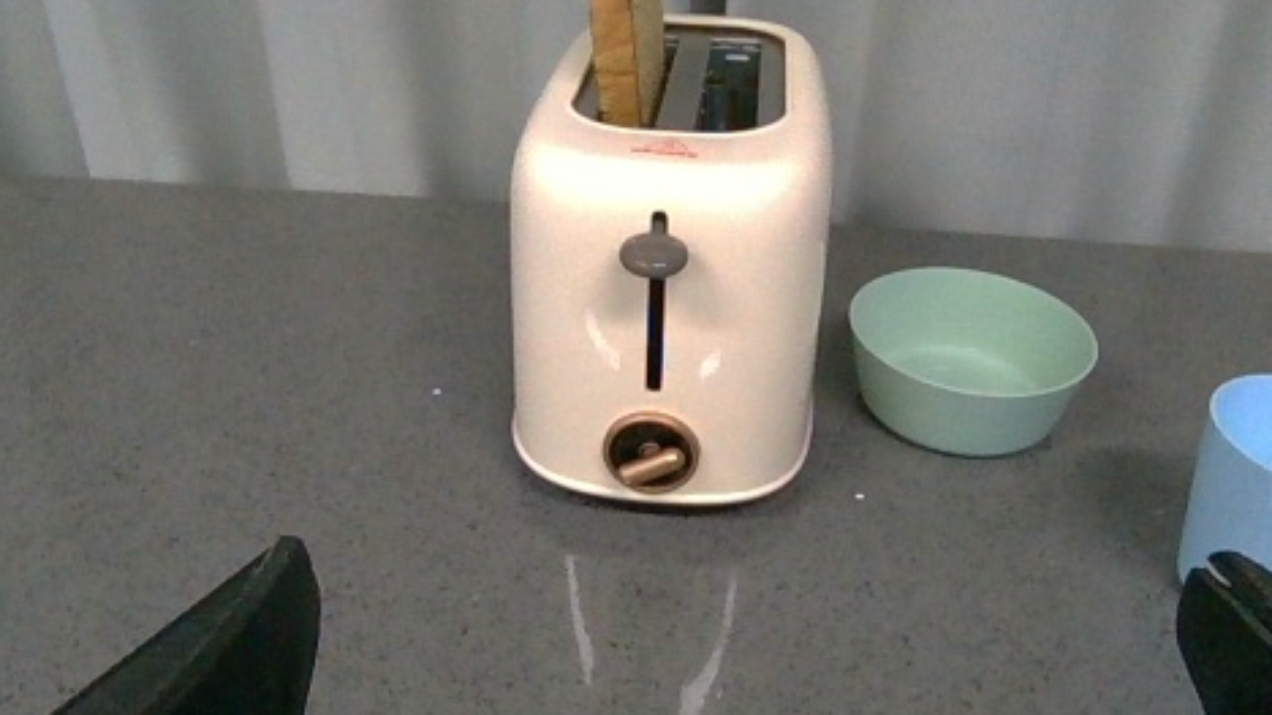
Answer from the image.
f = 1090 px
Okay, the cream toaster versus the mint green bowl: which one's closer to the camera?
Answer: The cream toaster.
Determine the physical width of the mint green bowl.
Answer: Probably around 11.5 cm.
